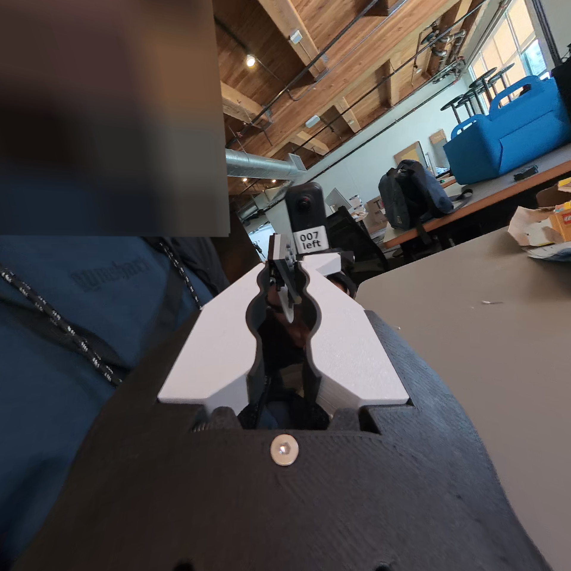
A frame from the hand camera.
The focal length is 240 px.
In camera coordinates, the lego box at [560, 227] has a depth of 13.0 in.
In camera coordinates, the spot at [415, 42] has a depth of 186.5 in.
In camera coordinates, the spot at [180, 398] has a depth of 2.5 in.
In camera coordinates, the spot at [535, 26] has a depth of 136.7 in.
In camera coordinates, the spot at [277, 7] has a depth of 99.0 in.
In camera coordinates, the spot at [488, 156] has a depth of 42.9 in.
